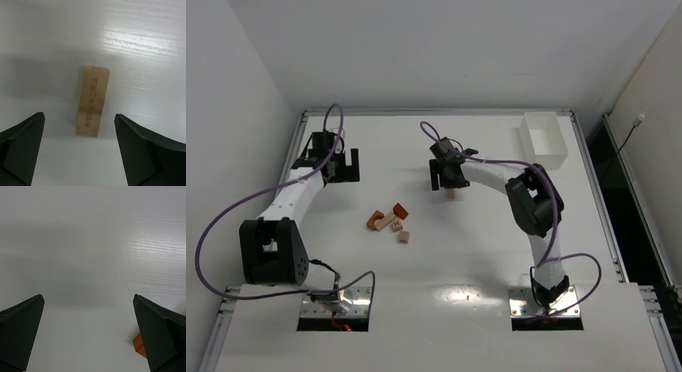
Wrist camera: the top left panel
From the look of it, the pale plank at column 92, row 101 is 155 mm from the camera.
For alignment with the pale plank at column 92, row 101, the direction of travel is right.
